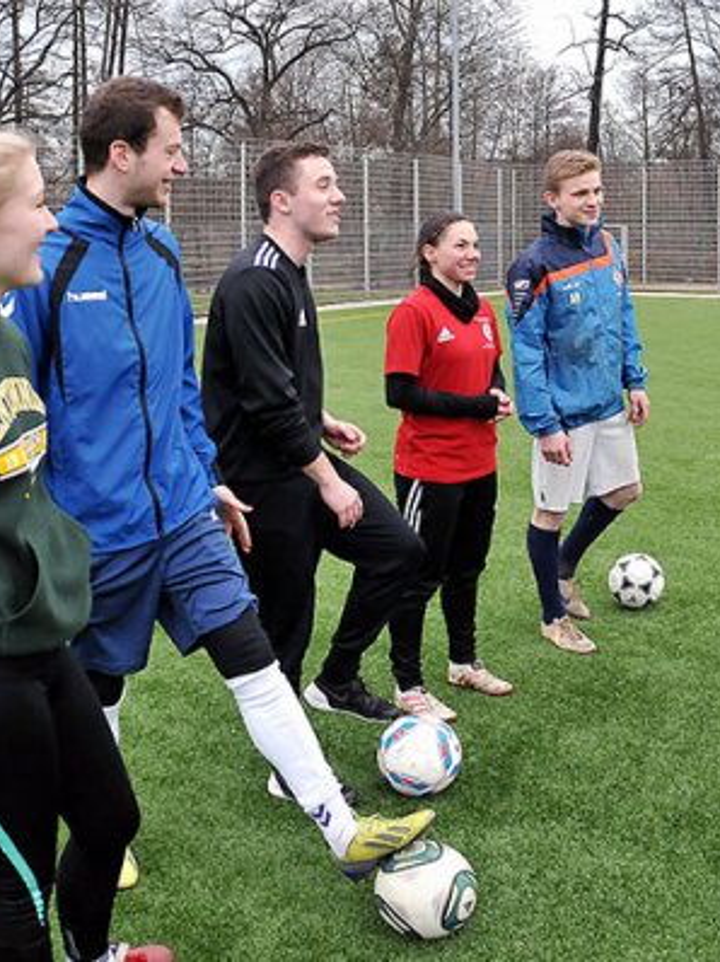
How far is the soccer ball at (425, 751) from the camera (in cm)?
399.6
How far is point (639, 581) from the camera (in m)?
5.969
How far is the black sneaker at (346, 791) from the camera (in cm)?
401.6
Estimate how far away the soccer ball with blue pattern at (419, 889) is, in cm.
318.6
